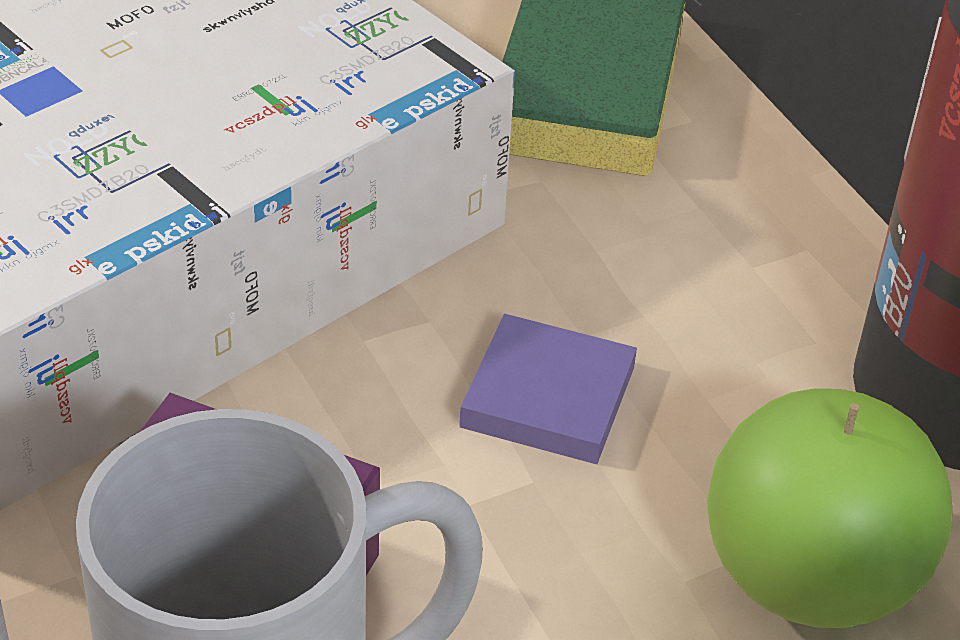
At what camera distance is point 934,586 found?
0.587 meters

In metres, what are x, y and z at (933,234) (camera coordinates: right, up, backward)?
(0.135, 0.026, -0.575)

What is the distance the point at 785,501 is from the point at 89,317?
21.0 centimetres

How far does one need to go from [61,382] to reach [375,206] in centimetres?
12.3

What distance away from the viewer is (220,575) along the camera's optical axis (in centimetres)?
52.0

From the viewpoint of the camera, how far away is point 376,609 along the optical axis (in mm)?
572

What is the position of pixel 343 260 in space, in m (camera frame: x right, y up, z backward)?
(-0.046, 0.020, -0.643)

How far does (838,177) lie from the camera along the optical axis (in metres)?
0.728

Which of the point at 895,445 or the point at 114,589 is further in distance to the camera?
the point at 895,445

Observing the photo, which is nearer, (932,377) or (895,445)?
(895,445)

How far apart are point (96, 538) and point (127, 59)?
229 millimetres

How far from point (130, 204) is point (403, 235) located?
0.106 metres

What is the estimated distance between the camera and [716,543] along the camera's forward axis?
0.562m

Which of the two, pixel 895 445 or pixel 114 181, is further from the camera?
pixel 114 181

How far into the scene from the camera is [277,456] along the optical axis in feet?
1.591

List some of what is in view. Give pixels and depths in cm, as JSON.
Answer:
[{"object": "mug", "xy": [252, 535], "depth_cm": 50.9}]

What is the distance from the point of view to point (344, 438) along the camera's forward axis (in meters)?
0.620

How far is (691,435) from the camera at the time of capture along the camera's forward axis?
628mm
